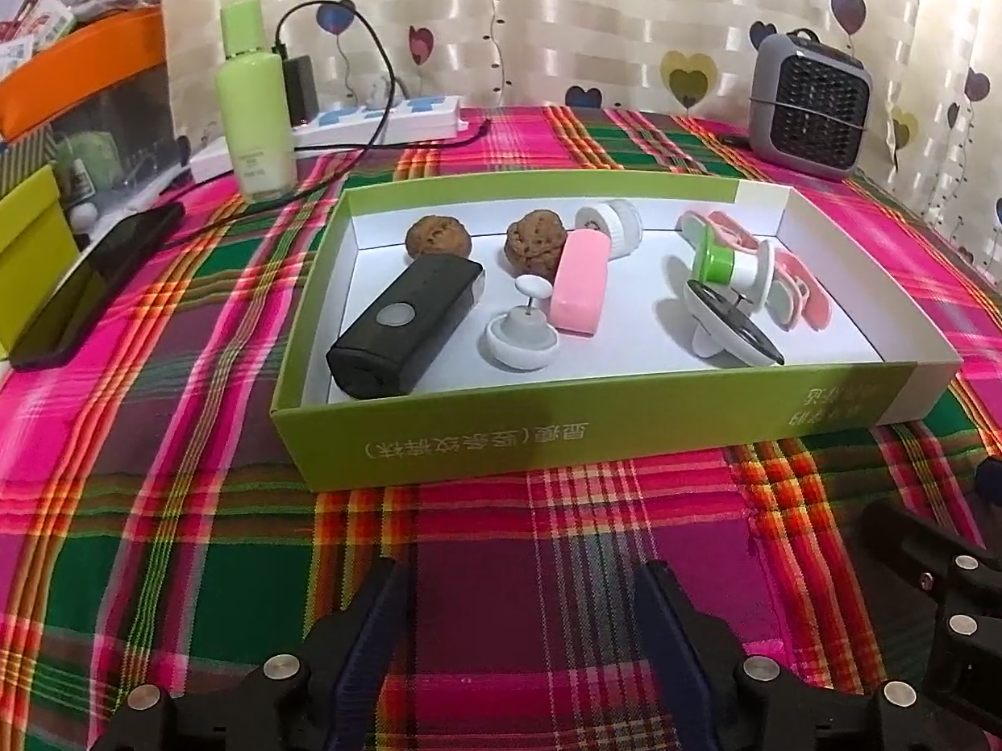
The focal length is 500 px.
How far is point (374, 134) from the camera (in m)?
0.34
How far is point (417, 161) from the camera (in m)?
0.31
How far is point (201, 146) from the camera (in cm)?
40.3
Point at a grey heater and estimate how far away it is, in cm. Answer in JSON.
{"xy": [809, 101], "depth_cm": 29.7}
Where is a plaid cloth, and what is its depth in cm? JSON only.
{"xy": [128, 527], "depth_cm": 12.8}
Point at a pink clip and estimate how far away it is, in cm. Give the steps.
Pixel: (576, 301)
Opposite edges: (556, 274), (605, 286)
Span in the image = √((605 − 556)² + (286 − 274)²) = 50 px
Physical span ≈ 1.8 cm
Depth = focal length × physical span / span in the image = 500 × 1.8 / 50 = 18.0 cm
